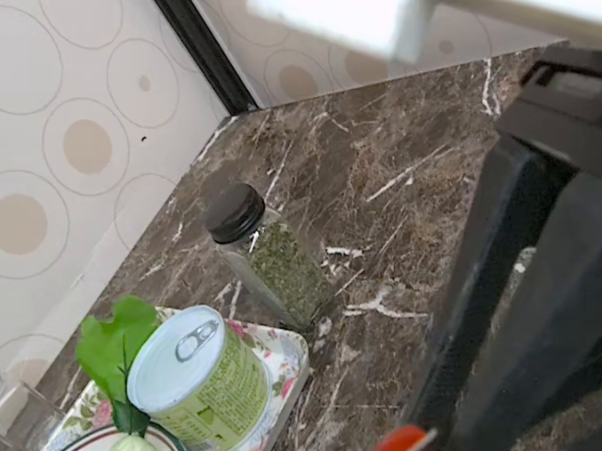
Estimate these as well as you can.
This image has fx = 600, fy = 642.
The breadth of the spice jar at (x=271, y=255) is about 5.0 centimeters.
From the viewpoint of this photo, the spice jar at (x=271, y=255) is 41.8 centimeters away.
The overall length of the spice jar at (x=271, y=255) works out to 11.0 centimeters.
